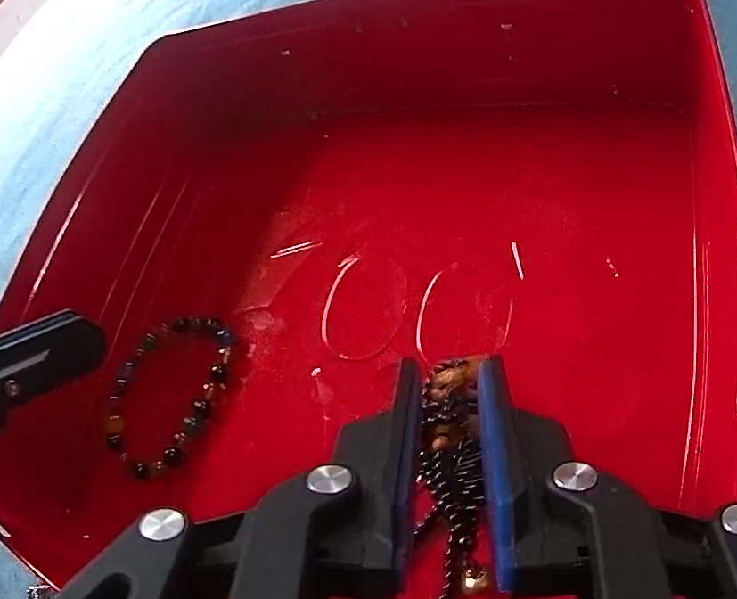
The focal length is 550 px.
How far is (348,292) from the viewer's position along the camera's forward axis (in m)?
0.205

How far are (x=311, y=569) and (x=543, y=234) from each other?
0.150 m

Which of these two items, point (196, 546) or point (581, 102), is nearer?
point (196, 546)

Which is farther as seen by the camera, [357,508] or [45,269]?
[45,269]

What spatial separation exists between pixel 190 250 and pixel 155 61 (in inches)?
3.71

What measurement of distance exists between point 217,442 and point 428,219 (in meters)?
0.118

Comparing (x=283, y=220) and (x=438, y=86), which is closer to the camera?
(x=438, y=86)

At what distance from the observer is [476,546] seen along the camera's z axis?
14.6 cm

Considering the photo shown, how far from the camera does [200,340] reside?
0.222 meters

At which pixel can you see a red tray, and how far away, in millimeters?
(449, 55), 197 millimeters

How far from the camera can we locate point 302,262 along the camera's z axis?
0.723 feet

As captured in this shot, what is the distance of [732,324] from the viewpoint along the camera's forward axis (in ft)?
0.340

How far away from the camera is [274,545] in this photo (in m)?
0.067

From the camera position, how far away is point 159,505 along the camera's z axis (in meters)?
0.195

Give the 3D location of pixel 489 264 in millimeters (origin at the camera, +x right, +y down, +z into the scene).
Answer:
(42, -12, 188)

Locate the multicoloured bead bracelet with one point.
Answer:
(172, 397)

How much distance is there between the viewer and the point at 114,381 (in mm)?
230

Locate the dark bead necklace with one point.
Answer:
(449,481)

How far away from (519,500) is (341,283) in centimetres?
14.4

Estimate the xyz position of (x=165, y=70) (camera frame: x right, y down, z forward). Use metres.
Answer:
(-0.104, -0.108, 0.241)
